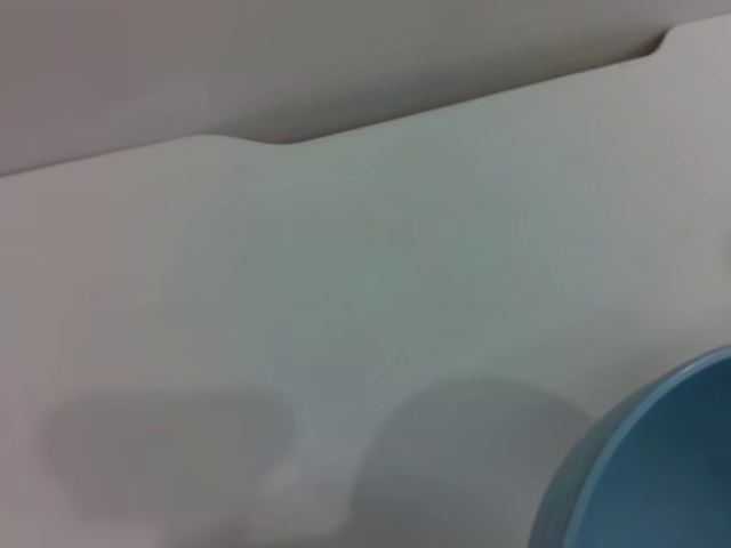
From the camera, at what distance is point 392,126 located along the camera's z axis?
17.25 inches

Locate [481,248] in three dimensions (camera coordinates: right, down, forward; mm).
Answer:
(69, -16, 391)

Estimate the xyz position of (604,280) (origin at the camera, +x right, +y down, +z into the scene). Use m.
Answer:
(0.139, 0.002, 0.393)

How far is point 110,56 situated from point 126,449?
185mm

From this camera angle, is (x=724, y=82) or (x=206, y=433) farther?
(x=724, y=82)

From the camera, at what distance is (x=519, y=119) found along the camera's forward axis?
0.460 meters

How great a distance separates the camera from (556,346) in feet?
1.189

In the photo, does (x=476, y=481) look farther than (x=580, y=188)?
No

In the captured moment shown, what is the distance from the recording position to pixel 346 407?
12.83 inches

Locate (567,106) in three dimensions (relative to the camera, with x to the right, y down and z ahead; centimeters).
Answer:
(14.2, -11.6, 47.4)

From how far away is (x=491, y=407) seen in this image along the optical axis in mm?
337

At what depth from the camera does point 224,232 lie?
14.67 inches

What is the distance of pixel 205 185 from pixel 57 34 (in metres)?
0.106

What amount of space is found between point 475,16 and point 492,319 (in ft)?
0.634

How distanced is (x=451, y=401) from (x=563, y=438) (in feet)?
0.183

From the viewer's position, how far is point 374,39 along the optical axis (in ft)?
1.341

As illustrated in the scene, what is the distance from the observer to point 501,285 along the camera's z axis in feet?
1.243

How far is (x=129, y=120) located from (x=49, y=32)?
71mm

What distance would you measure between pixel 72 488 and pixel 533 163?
12.37 inches

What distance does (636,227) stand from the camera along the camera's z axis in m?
0.420

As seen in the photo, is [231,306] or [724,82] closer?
[231,306]
